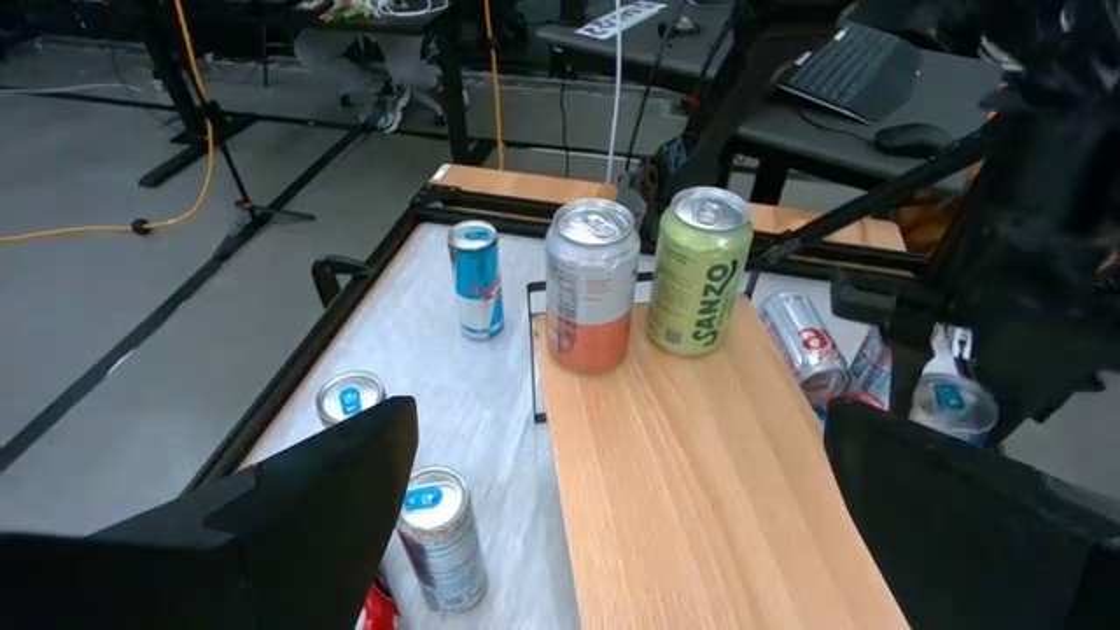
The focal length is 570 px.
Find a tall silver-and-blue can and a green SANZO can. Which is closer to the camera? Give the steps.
Tall silver-and-blue can: pixel (473, 237), depth: about 59.8 cm
Green SANZO can: pixel (706, 233), depth: about 38.1 cm
Comparison: 38.1 < 59.8
Closer: green SANZO can
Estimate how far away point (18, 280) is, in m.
2.041
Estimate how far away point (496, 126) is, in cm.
277.3
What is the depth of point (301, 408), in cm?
59.8
